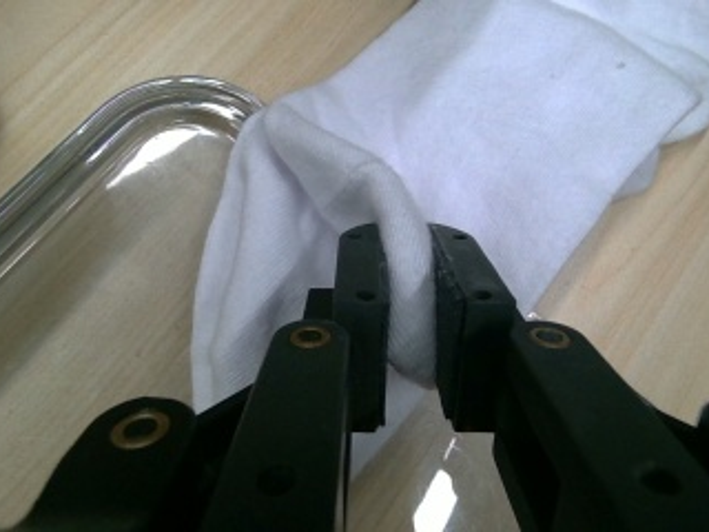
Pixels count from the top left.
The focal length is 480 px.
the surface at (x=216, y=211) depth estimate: 12.5 centimeters
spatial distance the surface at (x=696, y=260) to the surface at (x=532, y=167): 7.3 centimeters
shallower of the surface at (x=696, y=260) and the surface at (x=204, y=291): The surface at (x=204, y=291)
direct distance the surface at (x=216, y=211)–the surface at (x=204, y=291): 2.2 centimeters
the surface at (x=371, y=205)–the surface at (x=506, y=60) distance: 6.6 centimeters
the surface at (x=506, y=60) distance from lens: 12.8 centimeters
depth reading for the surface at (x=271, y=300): 9.8 centimeters
